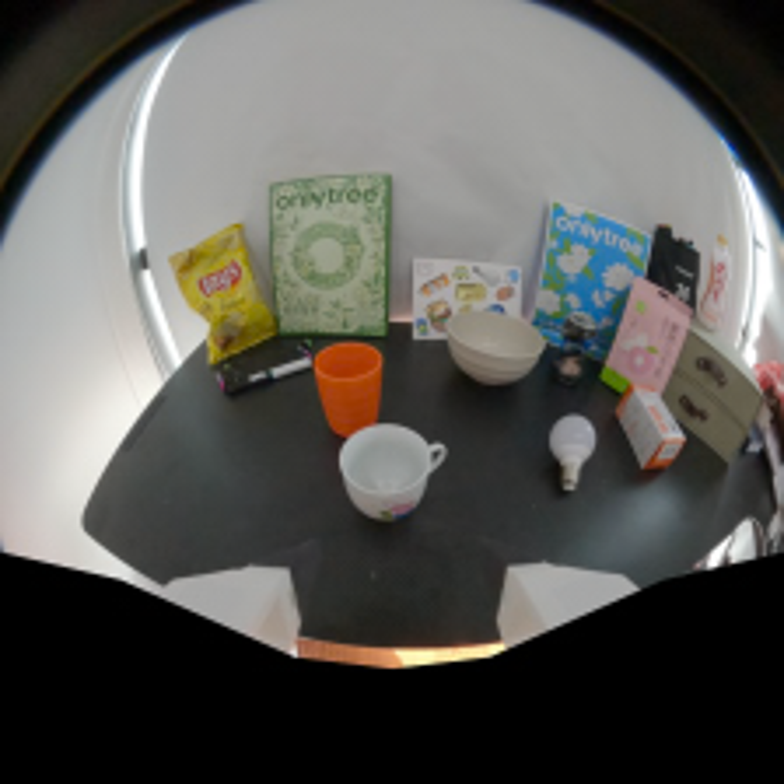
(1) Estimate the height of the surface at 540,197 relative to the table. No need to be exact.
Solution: About 286 mm
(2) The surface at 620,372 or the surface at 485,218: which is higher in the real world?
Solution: The surface at 485,218
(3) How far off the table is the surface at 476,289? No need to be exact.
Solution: About 93 mm
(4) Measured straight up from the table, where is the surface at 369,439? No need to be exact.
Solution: About 57 mm
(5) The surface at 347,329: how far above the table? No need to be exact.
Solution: About 18 mm
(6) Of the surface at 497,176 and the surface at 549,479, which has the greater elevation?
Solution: The surface at 497,176
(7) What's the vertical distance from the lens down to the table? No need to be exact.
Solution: About 261 mm
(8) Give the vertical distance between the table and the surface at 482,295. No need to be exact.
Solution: About 83 mm
